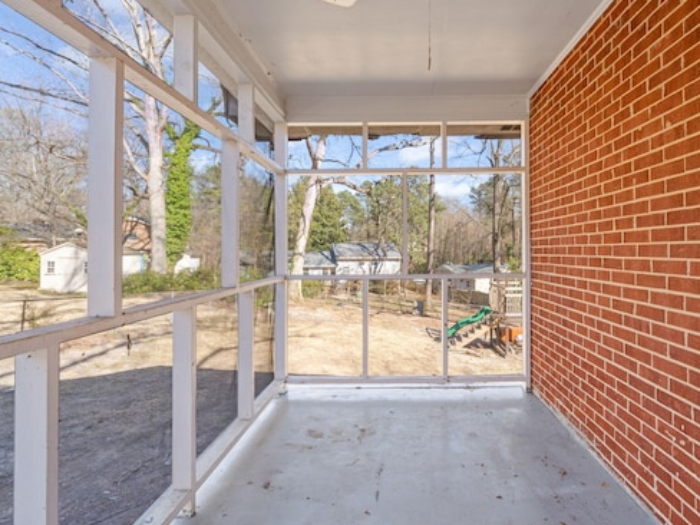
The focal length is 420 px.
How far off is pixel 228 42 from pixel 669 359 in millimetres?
3152

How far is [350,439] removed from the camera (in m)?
3.16

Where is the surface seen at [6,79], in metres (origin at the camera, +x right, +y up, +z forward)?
(-1.02, 0.55, 1.36)

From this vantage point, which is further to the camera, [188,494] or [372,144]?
[372,144]

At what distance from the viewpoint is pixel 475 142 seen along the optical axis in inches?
164

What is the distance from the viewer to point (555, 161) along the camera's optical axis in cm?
331

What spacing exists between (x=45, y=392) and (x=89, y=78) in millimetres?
1106

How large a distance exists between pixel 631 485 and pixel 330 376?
275 cm

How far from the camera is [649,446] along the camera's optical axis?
207cm

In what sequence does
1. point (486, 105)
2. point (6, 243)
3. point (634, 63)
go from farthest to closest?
point (486, 105), point (634, 63), point (6, 243)

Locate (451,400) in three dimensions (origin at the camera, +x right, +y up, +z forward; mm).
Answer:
(945, -1275, 3853)

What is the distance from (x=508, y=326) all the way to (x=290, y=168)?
8.97 ft

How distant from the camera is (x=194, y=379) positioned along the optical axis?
2.36m

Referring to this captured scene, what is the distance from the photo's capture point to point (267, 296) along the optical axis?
3.95m

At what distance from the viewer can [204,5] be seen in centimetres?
247

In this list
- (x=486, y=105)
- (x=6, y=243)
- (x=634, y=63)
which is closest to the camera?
(x=6, y=243)

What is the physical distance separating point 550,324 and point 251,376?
2.50 m

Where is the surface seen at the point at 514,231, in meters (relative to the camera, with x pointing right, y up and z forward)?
(1.67, 0.31, 4.12)

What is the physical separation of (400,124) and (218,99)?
1.89 m

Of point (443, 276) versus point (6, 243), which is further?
point (443, 276)

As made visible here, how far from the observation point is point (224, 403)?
3.12m

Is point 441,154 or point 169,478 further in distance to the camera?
point 441,154

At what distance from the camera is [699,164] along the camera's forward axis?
1649 millimetres
